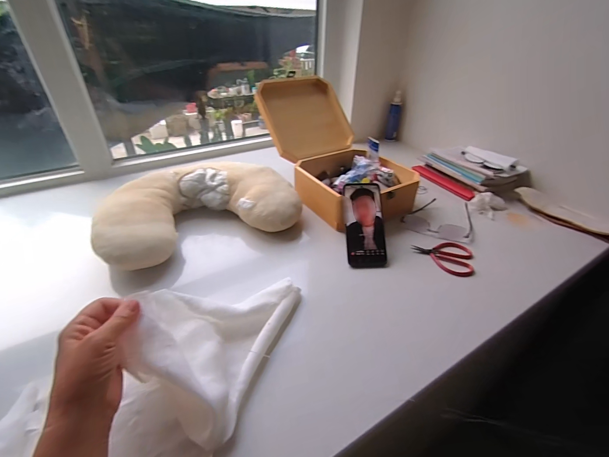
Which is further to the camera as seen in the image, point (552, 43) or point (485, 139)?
point (485, 139)

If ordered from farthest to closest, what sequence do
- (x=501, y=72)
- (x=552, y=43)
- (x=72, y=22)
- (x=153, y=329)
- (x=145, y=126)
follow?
1. (x=145, y=126)
2. (x=72, y=22)
3. (x=501, y=72)
4. (x=552, y=43)
5. (x=153, y=329)

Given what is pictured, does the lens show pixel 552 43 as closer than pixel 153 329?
No

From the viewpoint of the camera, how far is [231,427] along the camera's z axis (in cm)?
32.6

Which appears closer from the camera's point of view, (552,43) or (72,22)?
(552,43)

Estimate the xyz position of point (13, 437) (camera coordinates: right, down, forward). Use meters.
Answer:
(-0.302, 0.217, 0.306)

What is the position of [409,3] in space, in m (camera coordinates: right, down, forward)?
(0.354, -0.759, 0.995)

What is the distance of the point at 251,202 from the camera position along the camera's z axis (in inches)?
24.46

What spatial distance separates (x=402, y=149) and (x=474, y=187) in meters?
0.463

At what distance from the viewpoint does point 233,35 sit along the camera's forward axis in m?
1.602

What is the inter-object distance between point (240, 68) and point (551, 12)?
0.938 m

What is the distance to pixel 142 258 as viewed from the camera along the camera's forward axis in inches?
20.02

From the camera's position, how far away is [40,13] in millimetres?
634

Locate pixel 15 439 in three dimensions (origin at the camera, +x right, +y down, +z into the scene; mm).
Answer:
(-299, 218, 305)

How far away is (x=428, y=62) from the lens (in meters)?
1.017

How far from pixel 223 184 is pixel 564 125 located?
86.4cm

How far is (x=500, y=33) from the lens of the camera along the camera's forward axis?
0.841 m

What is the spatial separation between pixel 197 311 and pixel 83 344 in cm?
14.9

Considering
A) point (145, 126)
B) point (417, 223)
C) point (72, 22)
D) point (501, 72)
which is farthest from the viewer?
point (145, 126)

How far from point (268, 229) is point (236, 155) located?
18.87 inches

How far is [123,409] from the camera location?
34.4cm

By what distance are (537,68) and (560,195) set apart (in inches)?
13.65

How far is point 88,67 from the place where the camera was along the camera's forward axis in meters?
1.038
